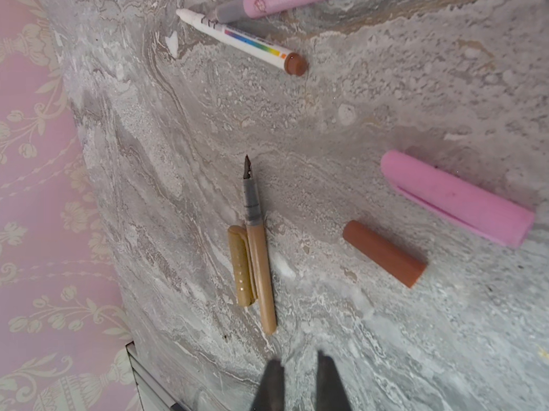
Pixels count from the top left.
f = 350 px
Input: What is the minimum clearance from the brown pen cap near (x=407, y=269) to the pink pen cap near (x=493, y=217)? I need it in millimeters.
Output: 27
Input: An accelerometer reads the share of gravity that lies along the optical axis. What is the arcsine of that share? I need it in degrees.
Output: 36
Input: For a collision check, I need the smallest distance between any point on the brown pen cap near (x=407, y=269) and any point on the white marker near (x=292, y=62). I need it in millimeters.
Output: 75
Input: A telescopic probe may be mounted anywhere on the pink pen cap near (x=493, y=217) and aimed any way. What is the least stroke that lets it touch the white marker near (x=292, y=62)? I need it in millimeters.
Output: 62
